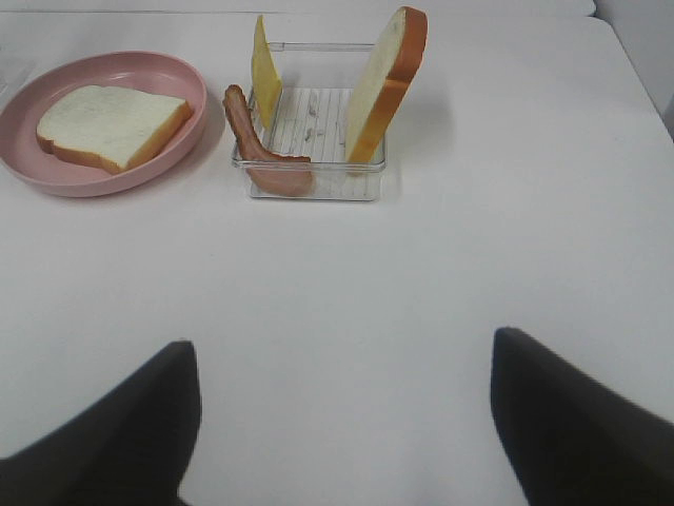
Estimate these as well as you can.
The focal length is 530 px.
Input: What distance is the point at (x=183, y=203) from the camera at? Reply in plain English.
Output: The camera sees the point at (x=183, y=203) at a depth of 482 millimeters.
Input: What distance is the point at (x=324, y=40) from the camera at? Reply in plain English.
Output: The camera sees the point at (x=324, y=40) at a depth of 644 millimeters.
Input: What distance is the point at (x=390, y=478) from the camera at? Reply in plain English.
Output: The camera sees the point at (x=390, y=478) at a depth of 327 millimeters.
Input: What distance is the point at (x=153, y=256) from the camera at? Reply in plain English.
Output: The camera sees the point at (x=153, y=256) at a depth of 443 millimeters.
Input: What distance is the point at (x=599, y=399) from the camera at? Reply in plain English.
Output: The camera sees the point at (x=599, y=399) at a depth of 86 millimeters.
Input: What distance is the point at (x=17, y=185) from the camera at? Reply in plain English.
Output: The camera sees the point at (x=17, y=185) at a depth of 502 millimeters.
